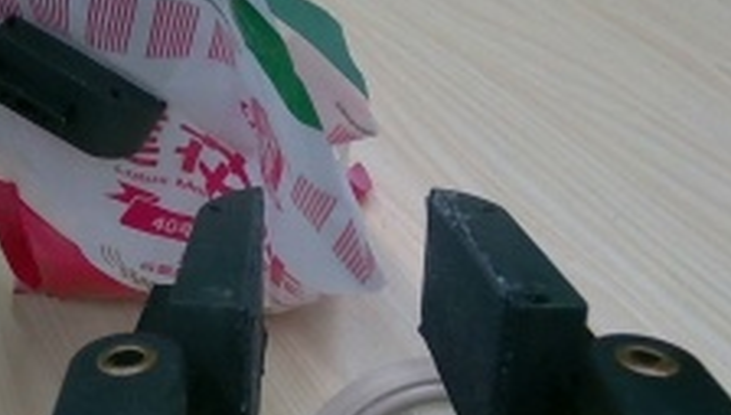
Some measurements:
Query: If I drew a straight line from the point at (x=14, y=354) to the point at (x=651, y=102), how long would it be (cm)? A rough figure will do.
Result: 31 cm
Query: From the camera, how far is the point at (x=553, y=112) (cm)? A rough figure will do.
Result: 36 cm
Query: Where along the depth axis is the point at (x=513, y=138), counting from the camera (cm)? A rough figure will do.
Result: 34 cm
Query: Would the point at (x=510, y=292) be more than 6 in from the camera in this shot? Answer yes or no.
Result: no
